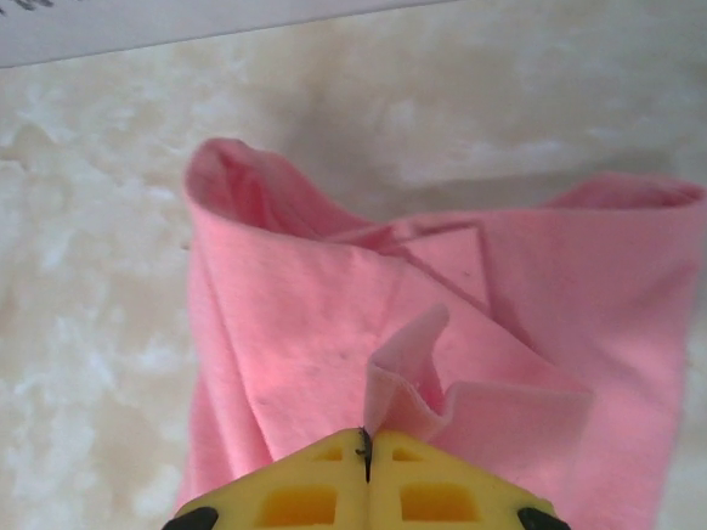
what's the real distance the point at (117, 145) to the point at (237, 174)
12.0 cm

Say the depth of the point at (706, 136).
15.7 cm

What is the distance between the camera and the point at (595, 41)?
17.7 cm

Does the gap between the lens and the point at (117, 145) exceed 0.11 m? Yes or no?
yes

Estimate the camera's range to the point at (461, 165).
18.5 cm

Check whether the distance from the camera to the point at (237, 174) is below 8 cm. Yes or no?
no

